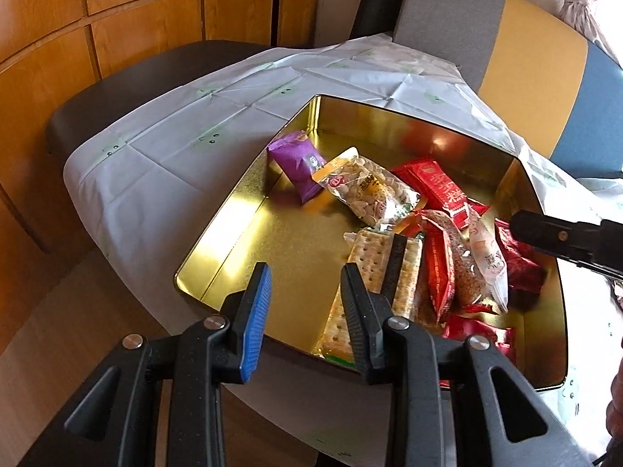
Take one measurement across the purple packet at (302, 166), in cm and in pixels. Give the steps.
Actual size ~ 6.3 cm
Edges: (282, 137), (320, 192)
Apparent size = sqrt((320 - 282)**2 + (192 - 137)**2) = 67 px
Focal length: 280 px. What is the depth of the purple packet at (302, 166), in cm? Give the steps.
Distance from the camera = focal length * actual size / apparent size = 280 * 6.3 / 67 = 26.3 cm
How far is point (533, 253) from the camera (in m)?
0.197
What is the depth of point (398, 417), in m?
0.043
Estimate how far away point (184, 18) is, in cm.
65.9
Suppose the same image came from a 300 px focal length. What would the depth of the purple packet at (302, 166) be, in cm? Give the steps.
Distance from the camera = focal length * actual size / apparent size = 300 * 6.3 / 67 = 28.2 cm
